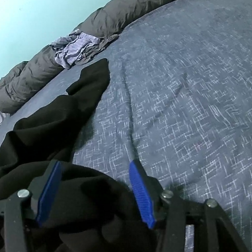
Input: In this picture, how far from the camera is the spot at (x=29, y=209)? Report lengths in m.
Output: 0.063 metres.
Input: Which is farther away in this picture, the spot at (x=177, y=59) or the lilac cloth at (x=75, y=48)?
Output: The lilac cloth at (x=75, y=48).
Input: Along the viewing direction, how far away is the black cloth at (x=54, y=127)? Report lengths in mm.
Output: 260 millimetres.
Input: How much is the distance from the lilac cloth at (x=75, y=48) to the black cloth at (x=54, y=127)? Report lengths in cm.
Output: 59.2 centimetres.
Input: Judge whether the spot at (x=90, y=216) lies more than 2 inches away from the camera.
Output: Yes.
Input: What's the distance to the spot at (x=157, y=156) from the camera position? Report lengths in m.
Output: 0.191 metres.
